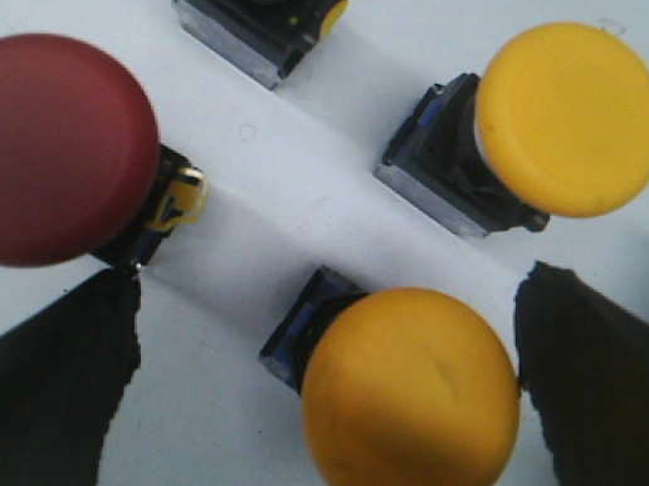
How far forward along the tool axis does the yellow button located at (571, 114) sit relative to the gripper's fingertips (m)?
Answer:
0.017 meters.
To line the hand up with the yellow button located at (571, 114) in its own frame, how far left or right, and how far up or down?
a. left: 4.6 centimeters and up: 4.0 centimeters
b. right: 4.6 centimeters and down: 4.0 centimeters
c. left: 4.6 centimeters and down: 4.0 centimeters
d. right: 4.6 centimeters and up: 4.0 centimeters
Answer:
d
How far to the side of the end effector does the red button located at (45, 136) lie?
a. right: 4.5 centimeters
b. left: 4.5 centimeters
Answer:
b
